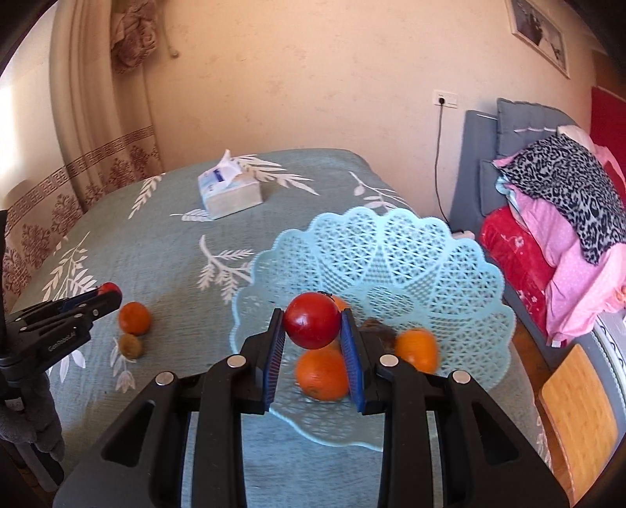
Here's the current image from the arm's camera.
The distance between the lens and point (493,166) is 97.3 centimetres.
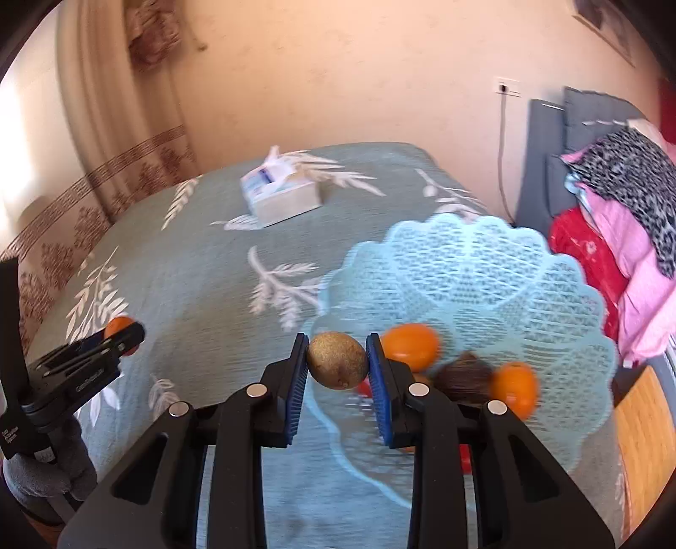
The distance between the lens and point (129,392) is 18.4 centimetres.
